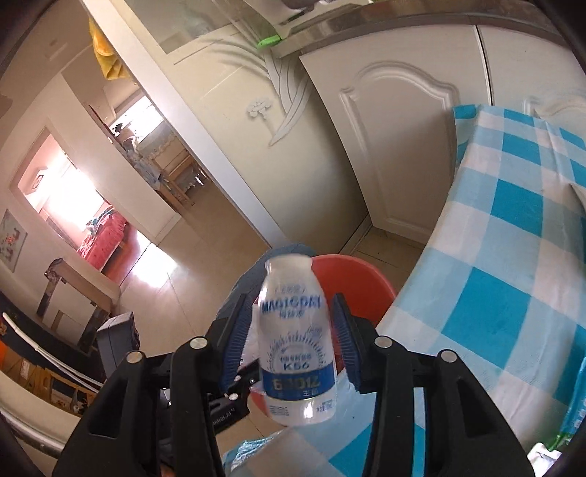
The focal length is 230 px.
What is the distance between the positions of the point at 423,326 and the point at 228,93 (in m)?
0.55

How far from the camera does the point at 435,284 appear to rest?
5.28 inches

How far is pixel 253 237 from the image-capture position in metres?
1.33

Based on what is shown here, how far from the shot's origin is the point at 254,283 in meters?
0.39

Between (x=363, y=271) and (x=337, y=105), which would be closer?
(x=363, y=271)

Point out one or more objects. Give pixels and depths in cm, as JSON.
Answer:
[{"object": "blurry bottle", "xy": [295, 345], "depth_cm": 9.3}]

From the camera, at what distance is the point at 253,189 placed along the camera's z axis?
0.55 m

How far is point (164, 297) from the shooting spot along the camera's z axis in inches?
55.70

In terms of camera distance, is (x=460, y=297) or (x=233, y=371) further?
(x=460, y=297)

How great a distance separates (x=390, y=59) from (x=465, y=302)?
408 millimetres

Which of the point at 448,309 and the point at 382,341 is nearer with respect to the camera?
the point at 382,341

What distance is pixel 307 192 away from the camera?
67.2cm

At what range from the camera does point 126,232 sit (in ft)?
11.00

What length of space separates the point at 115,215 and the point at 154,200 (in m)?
2.17

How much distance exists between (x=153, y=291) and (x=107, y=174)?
123.9 centimetres

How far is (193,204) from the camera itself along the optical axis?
88.19 inches

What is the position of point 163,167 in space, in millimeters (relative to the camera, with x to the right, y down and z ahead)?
(-1301, -748, 1872)

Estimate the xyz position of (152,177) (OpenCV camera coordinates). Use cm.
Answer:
(-147.4, -68.4, 194.2)
